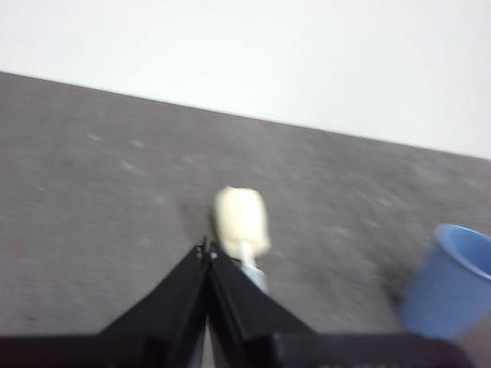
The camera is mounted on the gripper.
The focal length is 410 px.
Prompt: wrist cam says up or down from the gripper's centerline for the ribbed blue plastic cup?
Response: down

Prompt: Tell me whether the ribbed blue plastic cup is left or right of the end effector.
Response: right

Prompt: How far does the ribbed blue plastic cup lie from the point of view of this shot in cm?
Response: 39.5

